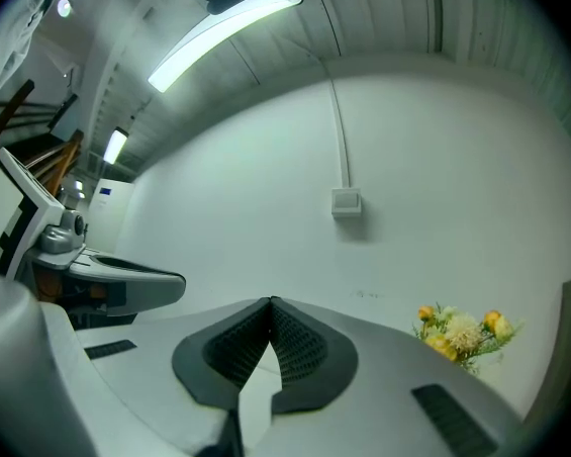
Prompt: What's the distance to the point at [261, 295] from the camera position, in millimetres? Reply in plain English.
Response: Measured from the camera, the point at [261, 295] is 519 millimetres away.

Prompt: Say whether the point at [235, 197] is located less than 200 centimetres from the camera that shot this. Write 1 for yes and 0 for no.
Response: 1

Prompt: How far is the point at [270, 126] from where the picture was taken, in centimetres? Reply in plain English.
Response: The camera is separated from the point at [270, 126] by 76.0 centimetres.

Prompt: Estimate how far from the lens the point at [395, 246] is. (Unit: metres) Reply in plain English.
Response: The point at [395, 246] sits 0.401 metres from the camera.

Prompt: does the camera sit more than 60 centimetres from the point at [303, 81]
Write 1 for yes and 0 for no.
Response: 1

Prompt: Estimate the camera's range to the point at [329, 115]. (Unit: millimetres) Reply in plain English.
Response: Along the camera's viewing axis, the point at [329, 115] is 619 millimetres out.

